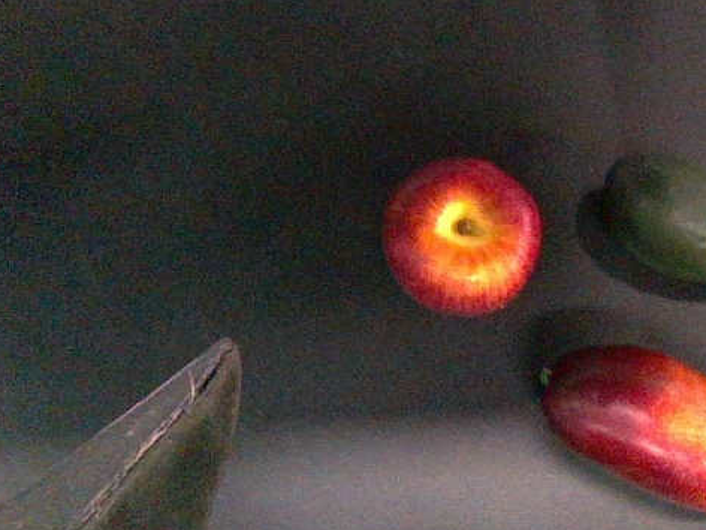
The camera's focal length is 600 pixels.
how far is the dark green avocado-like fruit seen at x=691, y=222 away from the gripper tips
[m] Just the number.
0.235

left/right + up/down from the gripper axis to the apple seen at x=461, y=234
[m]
right by 0.004, down by 0.076

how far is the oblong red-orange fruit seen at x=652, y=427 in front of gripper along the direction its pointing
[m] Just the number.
0.107

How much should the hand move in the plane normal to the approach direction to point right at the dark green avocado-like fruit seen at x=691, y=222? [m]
right by 0.121, down by 0.076

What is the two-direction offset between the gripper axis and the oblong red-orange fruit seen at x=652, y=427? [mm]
right by 87, down by 135

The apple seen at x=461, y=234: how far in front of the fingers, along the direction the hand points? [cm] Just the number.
17.4

